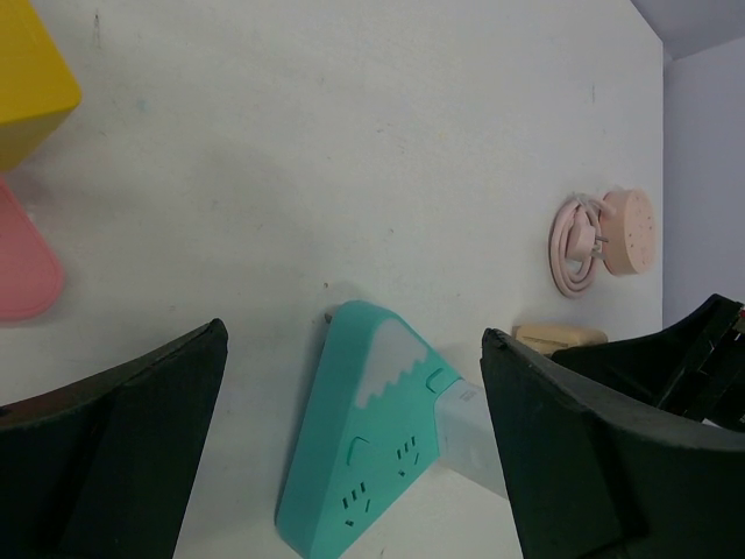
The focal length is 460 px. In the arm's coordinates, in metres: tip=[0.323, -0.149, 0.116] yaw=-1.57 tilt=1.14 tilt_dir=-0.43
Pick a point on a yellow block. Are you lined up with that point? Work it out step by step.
Yellow block: pixel (40, 92)
Spot straight below the gripper: (220, 330)
Gap right in the picture ≈ -0.087 m
Gap up in the picture ≈ 0.059 m
Picture right, in the arm's axes = (cos(yaw), sin(yaw)) = (cos(-1.57), sin(-1.57)) = (0.001, -1.000)
Picture up, in the arm's axes = (-sin(yaw), cos(yaw)) = (1.000, 0.001)
Move = gap right × picture right + gap up × picture up = -0.087 × (0.001, -1.000) + 0.059 × (1.000, 0.001) = (0.059, 0.087) m
Goal = tip + move = (0.323, -0.149) + (0.059, 0.087) = (0.382, -0.062) m
Length of the move = √(0.059² + 0.087²) = 0.105 m
Lined up (within 0.02 m)? 0.105 ≥ 0.02, so no
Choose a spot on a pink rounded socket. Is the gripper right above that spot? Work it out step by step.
Pink rounded socket: pixel (32, 276)
Spot straight below the gripper: (220, 330)
Gap right in the picture ≈ -0.080 m
Gap up in the picture ≈ 0.020 m
Picture right, in the arm's axes = (cos(yaw), sin(yaw)) = (cos(-1.57), sin(-1.57)) = (0.001, -1.000)
Picture up, in the arm's axes = (-sin(yaw), cos(yaw)) = (1.000, 0.001)
Move = gap right × picture right + gap up × picture up = -0.080 × (0.001, -1.000) + 0.020 × (1.000, 0.001) = (0.020, 0.080) m
Goal = tip + move = (0.323, -0.149) + (0.020, 0.080) = (0.343, -0.069) m
Length of the move = √(0.020² + 0.080²) = 0.082 m
Lined up (within 0.02 m)? 0.082 ≥ 0.02, so no
